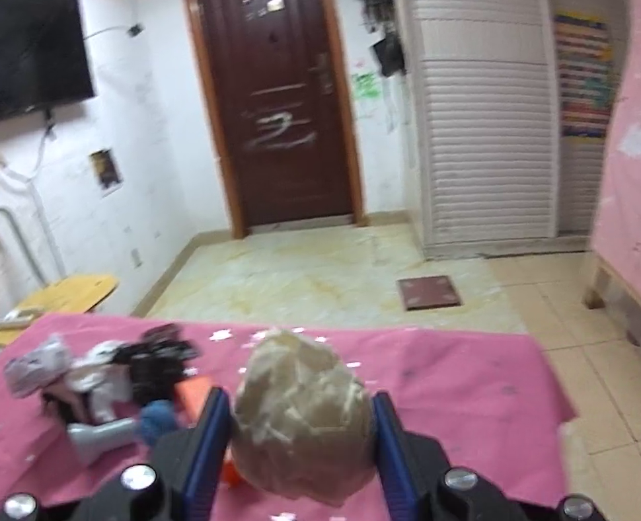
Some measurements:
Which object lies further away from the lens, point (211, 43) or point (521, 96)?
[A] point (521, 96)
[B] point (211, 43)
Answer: [B]
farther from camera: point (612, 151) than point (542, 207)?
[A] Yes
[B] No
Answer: [B]
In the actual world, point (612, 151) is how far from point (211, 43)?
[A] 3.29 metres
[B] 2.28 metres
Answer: [B]
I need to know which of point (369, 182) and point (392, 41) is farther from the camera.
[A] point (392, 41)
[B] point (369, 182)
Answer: [B]
